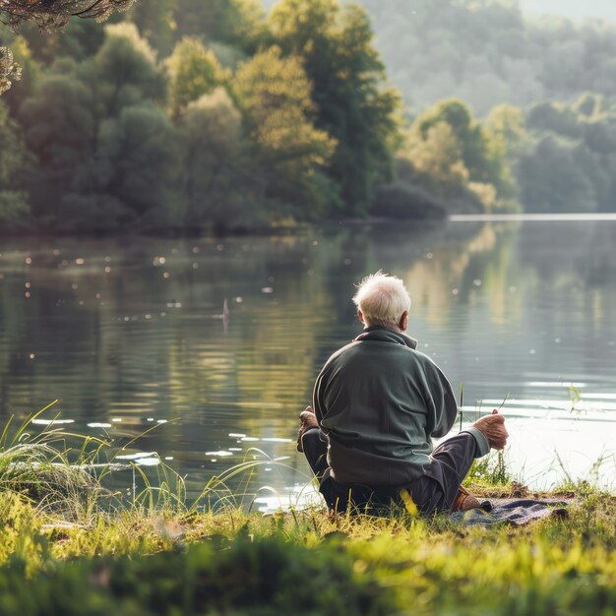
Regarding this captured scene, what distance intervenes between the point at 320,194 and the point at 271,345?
141 feet

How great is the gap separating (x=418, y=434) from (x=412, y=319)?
1433 centimetres

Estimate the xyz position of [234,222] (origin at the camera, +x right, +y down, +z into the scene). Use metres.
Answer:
(-3.26, -3.78, 54.12)

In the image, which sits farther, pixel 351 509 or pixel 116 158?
pixel 116 158

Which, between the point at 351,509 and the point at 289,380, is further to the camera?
the point at 289,380

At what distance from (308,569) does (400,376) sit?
255 centimetres

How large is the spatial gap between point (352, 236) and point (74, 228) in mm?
13151

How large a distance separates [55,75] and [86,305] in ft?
91.7

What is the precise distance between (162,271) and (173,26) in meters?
39.0

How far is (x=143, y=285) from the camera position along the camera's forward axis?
89.6ft

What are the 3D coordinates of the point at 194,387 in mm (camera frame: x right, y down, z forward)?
(-1180, 823, 12656)

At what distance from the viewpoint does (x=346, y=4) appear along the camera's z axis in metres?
65.6

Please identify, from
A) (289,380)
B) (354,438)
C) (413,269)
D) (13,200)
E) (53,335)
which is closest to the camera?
(354,438)

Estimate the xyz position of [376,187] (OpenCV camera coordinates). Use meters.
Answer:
(3.95, -6.95, 70.31)

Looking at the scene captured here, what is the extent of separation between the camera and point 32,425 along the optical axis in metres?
10.3

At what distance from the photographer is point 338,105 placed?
65750 mm

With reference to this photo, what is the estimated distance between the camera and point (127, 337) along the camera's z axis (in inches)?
690

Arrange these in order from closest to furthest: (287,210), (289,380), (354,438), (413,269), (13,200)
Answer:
1. (354,438)
2. (289,380)
3. (413,269)
4. (13,200)
5. (287,210)

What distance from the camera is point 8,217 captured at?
156 ft

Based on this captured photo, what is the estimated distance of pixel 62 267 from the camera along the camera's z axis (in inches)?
1304

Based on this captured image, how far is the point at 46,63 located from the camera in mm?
56406

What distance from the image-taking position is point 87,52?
2165 inches

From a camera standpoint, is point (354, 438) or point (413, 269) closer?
point (354, 438)
